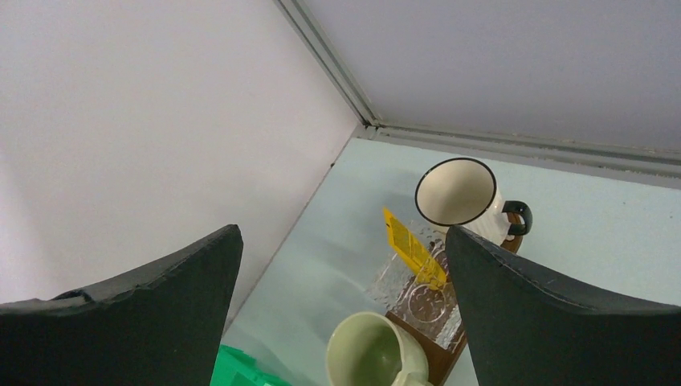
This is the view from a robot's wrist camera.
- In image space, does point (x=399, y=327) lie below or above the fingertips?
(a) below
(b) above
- (a)
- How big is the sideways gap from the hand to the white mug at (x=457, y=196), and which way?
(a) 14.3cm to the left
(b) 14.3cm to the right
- (b)
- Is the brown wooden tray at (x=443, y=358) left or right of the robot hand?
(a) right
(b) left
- (a)
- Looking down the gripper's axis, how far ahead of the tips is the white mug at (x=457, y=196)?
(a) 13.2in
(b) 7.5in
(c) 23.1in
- (b)
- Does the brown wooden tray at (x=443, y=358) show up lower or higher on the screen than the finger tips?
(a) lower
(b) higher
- (a)
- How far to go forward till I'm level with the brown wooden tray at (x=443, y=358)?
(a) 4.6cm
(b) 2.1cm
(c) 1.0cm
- (b)
